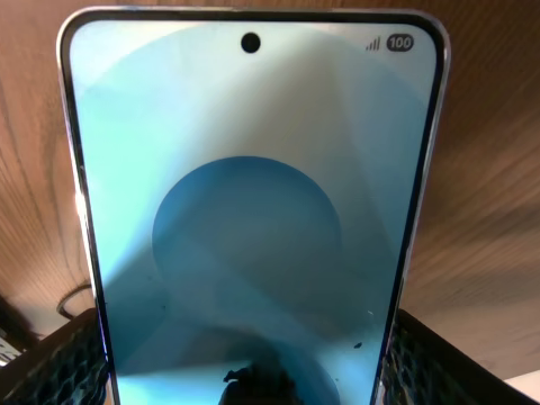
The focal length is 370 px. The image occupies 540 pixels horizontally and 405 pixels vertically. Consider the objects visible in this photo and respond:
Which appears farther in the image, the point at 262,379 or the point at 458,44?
the point at 458,44

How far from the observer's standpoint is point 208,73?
68 millimetres

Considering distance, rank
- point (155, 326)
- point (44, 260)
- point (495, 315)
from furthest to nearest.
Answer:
point (495, 315), point (44, 260), point (155, 326)

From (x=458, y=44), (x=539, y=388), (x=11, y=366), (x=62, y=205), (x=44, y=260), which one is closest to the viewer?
(x=11, y=366)

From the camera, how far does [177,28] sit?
66 millimetres

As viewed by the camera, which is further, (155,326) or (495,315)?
(495,315)

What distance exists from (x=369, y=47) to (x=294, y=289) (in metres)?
0.053

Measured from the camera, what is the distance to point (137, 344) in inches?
3.51

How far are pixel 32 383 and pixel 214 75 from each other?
6.5 cm

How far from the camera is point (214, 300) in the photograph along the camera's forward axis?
0.086 m

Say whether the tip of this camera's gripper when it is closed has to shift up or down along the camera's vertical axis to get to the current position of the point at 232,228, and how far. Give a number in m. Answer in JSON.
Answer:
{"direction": "up", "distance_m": 0.028}

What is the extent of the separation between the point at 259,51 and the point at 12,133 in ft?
0.651

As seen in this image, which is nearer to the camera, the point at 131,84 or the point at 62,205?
the point at 131,84

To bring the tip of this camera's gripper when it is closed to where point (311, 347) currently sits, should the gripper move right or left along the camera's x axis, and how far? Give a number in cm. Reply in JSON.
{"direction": "right", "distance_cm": 1.9}

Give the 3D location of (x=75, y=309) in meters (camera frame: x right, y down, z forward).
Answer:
(-0.237, 0.131, 0.426)

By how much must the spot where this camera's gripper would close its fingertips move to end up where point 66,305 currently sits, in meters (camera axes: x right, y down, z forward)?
(-0.232, 0.088, 0.318)

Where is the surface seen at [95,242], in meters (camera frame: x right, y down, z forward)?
(-0.039, 0.009, 0.079)

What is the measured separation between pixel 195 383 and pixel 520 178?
0.219 metres

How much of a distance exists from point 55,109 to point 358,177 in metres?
0.178

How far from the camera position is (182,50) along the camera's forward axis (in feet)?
0.219

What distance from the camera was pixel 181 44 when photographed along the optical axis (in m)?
0.066

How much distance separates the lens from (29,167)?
8.77 inches

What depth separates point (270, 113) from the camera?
7.2cm

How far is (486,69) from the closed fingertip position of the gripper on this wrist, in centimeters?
15.7

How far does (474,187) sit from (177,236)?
21.0 centimetres

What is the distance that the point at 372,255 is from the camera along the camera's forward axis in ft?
0.275

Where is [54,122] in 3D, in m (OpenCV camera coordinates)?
(-0.120, -0.045, 0.193)
